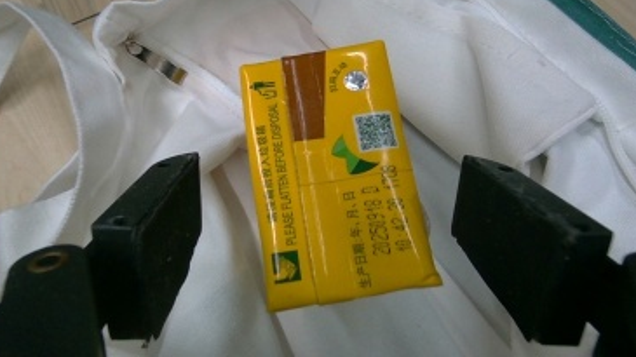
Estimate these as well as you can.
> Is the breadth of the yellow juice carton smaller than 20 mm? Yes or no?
no
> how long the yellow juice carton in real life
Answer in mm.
62
